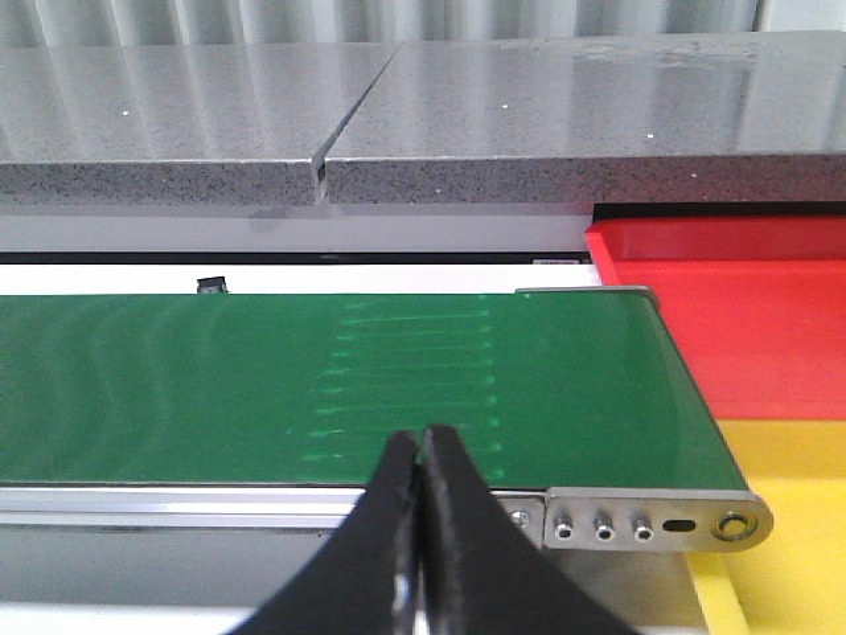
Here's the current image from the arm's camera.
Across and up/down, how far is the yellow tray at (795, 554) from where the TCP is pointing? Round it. Right 0.16 m and down 0.14 m.
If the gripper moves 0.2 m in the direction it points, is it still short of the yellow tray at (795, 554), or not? No.
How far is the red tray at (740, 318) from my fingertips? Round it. 0.42 m.
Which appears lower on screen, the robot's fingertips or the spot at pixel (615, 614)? The spot at pixel (615, 614).
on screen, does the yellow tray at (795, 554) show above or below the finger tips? Below.
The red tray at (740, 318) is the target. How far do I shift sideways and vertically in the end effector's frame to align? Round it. Right 0.22 m and down 0.10 m.
